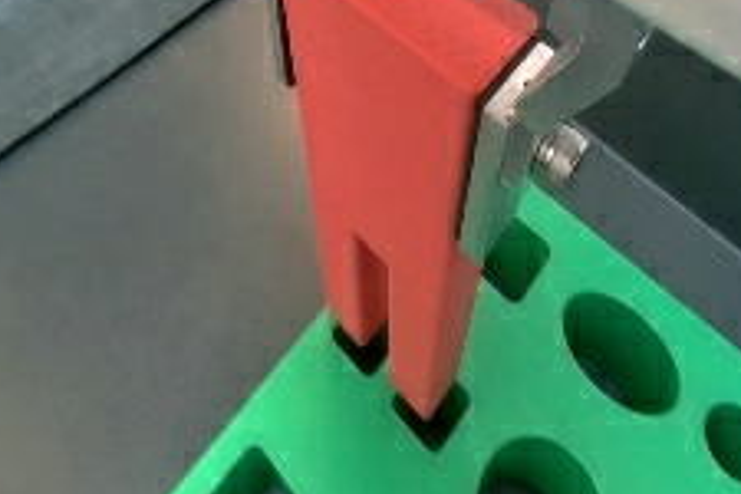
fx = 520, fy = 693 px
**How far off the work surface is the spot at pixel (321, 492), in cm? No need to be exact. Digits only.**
5

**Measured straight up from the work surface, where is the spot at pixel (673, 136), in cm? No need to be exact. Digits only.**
3

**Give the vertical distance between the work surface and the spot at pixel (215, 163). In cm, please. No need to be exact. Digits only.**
0

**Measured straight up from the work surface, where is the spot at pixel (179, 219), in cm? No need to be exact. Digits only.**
0

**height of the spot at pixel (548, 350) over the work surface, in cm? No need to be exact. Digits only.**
5

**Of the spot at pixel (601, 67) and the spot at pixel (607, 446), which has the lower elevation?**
spot at pixel (607, 446)

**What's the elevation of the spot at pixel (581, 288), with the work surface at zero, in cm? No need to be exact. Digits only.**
5

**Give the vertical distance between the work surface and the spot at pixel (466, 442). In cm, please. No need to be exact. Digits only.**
5

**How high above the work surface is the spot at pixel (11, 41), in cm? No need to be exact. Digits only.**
4

